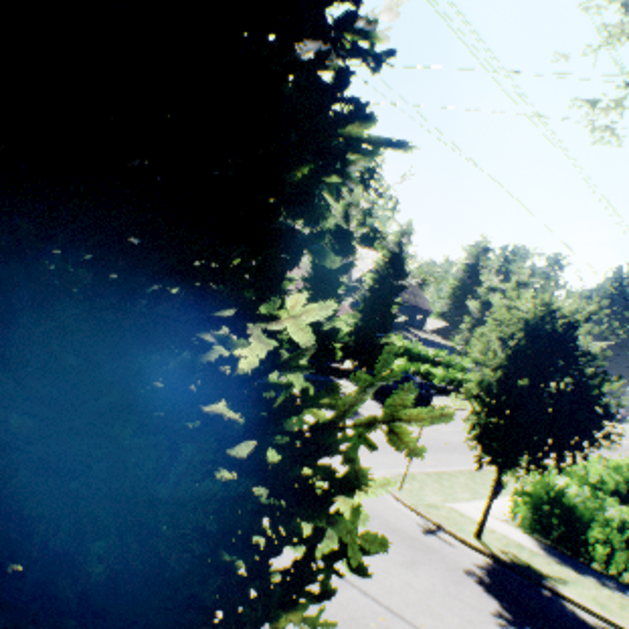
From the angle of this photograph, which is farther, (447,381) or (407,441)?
(447,381)

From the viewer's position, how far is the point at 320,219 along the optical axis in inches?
133

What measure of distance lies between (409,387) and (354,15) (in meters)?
2.16

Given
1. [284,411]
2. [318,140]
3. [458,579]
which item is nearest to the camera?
[318,140]

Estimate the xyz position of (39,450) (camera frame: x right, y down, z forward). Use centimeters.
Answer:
(-110, 54, 249)

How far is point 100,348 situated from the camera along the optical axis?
388cm

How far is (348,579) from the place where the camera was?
36.8 feet

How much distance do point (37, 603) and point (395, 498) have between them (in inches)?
611

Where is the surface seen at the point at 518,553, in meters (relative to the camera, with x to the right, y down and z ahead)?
(4.87, 5.76, 15.96)

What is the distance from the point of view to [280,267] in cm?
3384

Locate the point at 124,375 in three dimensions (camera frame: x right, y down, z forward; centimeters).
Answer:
(-93, 29, 308)

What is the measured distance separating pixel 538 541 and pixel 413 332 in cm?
6074

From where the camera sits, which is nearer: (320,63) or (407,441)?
(407,441)

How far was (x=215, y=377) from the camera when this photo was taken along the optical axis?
311 centimetres

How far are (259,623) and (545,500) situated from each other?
1693 centimetres

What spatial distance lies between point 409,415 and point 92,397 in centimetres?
145

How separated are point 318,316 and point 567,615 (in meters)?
11.7

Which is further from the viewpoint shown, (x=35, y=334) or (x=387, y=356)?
(x=35, y=334)

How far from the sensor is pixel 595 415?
15.0m

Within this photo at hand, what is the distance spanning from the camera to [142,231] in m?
3.87

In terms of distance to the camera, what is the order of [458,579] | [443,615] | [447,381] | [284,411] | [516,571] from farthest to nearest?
[447,381] > [516,571] > [458,579] > [443,615] > [284,411]

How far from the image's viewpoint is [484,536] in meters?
16.3

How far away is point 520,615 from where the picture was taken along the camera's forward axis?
40.6ft
